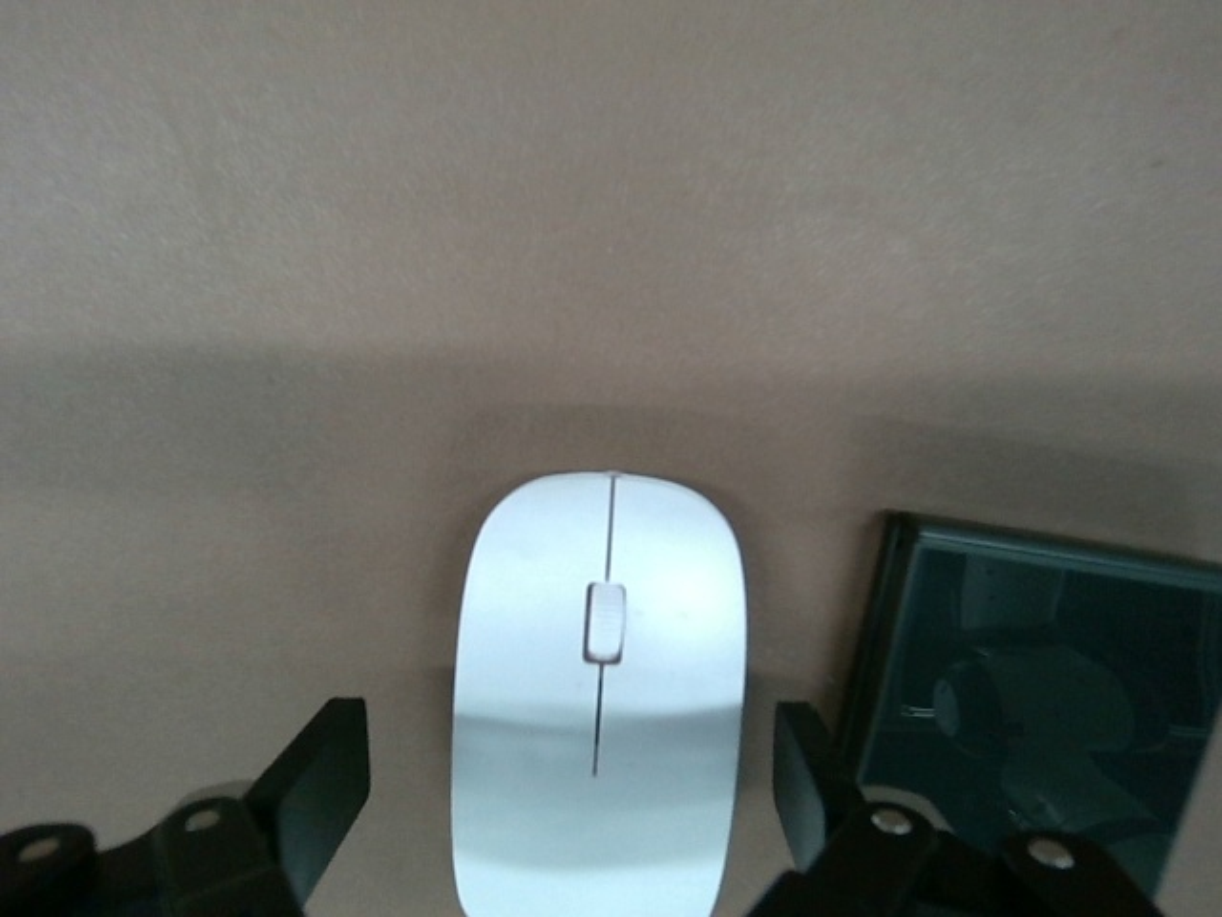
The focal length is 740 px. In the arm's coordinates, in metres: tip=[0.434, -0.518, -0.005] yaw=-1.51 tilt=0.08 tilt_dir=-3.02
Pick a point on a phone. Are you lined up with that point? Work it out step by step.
Phone: pixel (1030, 686)
Going straight down, the gripper lands at: (570, 746)
Error right in the image ≈ 0.096 m
Error up in the image ≈ 0.017 m
Image right, in the arm's axes = (cos(yaw), sin(yaw)) = (cos(-1.51), sin(-1.51)) = (0.061, -0.998)
Image up, in the arm's axes = (-sin(yaw), cos(yaw)) = (0.998, 0.061)
Move = error right × image right + error up × image up = 0.096 × (0.061, -0.998) + 0.017 × (0.998, 0.061) = (0.023, -0.095) m
Goal = tip + move = (0.434, -0.518) + (0.023, -0.095) = (0.457, -0.613) m
Distance to move = √(0.023² + (-0.095)²) = 0.098 m
Lined up (within 0.02 m)? 0.098 ≥ 0.02, so no
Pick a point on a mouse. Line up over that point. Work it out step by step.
Mouse: pixel (598, 698)
Going straight down, the gripper lands at: (570, 746)
Error right in the image ≈ 0.007 m
Error up in the image ≈ 0.022 m
Image right, in the arm's axes = (cos(yaw), sin(yaw)) = (cos(-1.51), sin(-1.51)) = (0.061, -0.998)
Image up, in the arm's axes = (-sin(yaw), cos(yaw)) = (0.998, 0.061)
Move = error right × image right + error up × image up = 0.007 × (0.061, -0.998) + 0.022 × (0.998, 0.061) = (0.022, -0.006) m
Goal = tip + move = (0.434, -0.518) + (0.022, -0.006) = (0.456, -0.524) m
Distance to move = √(0.022² + (-0.006)²) = 0.023 m
Lined up to begin with (within 0.02 m)? 0.023 ≥ 0.02, so no
